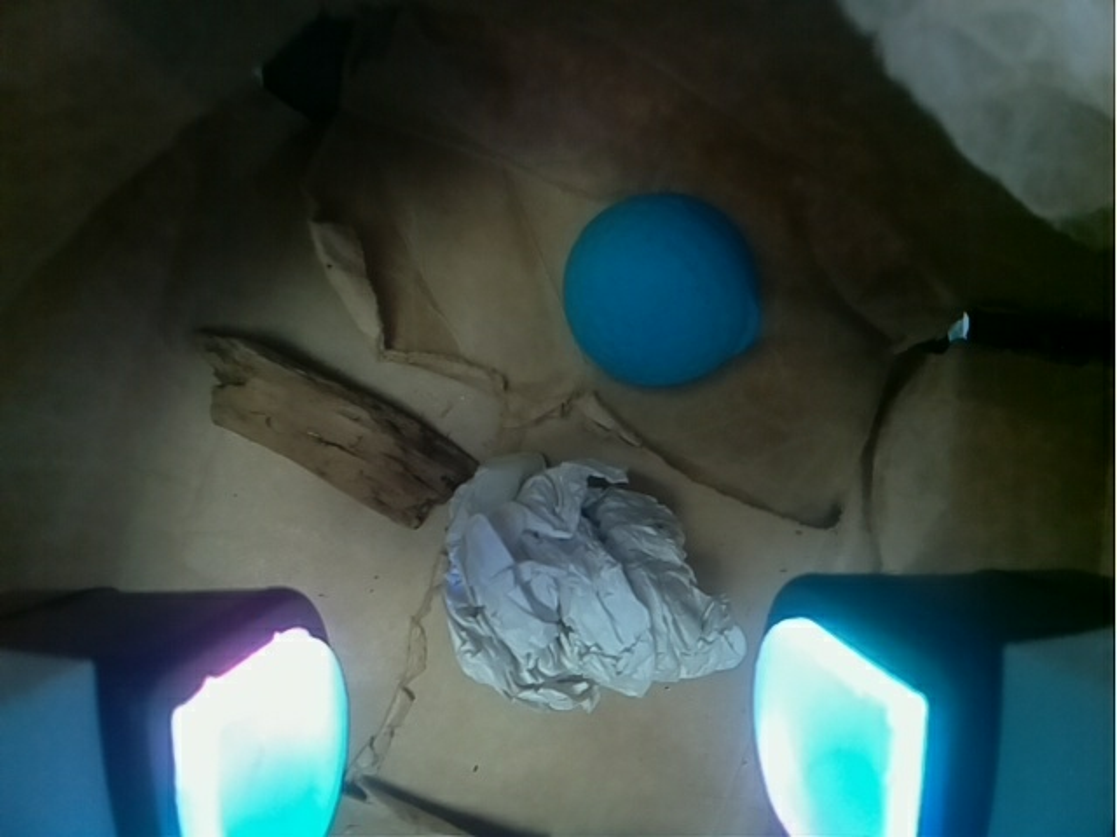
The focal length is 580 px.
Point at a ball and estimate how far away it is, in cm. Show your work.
Pixel: (660, 304)
Opposite edges: (563, 301), (754, 279)
Size in pixels = √((754 - 563)² + (301 - 279)²) = 192 px
Physical size ≈ 3.9 cm
Depth = focal length · physical size / size in pixels = 580 · 3.9 / 192 = 11.8 cm
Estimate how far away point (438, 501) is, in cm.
13.2
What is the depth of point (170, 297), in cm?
12.2
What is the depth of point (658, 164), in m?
0.132
